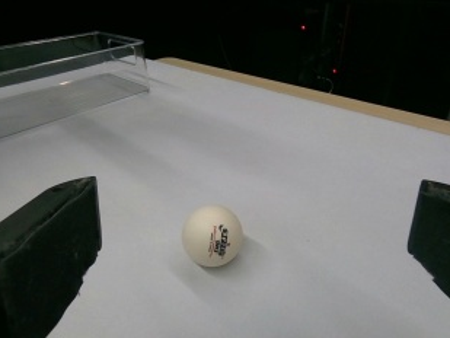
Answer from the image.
**Question:** How far does the camera sit from the white ping-pong ball, in millimetres?
**Answer:** From the viewpoint of this photo, the white ping-pong ball is 192mm away.

**Question:** How far are the tray at (x=8, y=88) and the white ping-pong ball at (x=213, y=235) from each other, in millimetres?
**Answer:** The straight-line distance between the tray at (x=8, y=88) and the white ping-pong ball at (x=213, y=235) is 319mm.

**Question:** How wide is the white ping-pong ball where the fingers would close on it, in millimetres?
**Answer:** To grasp the white ping-pong ball, the gripper must open about 38mm.

